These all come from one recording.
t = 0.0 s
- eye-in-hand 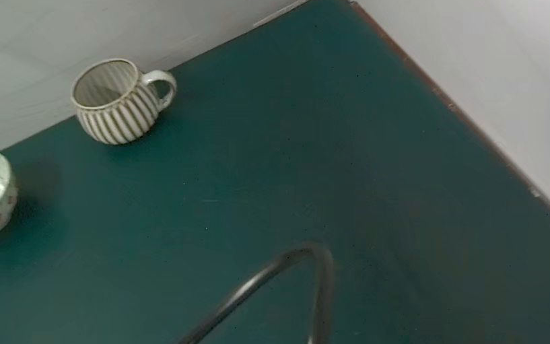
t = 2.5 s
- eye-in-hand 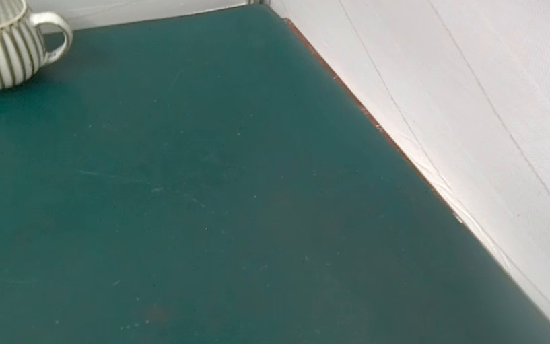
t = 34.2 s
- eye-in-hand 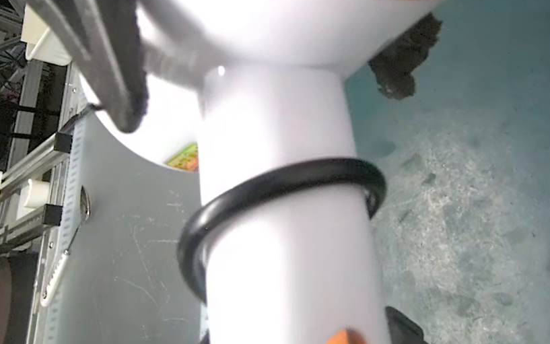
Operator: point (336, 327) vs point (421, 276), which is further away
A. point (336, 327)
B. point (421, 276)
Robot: B
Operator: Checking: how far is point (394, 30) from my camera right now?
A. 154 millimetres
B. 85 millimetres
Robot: B
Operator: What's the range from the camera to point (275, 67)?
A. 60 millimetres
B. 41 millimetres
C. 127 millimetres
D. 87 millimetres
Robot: D
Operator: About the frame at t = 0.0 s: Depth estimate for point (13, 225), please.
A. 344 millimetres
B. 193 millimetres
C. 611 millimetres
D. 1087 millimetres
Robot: C
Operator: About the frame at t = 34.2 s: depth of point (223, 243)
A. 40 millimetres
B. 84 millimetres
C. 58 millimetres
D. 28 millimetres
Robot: B
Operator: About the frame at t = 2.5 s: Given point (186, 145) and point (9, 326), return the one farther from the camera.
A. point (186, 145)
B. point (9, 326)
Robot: A
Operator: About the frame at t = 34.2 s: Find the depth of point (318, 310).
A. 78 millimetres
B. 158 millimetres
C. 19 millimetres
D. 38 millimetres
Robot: A
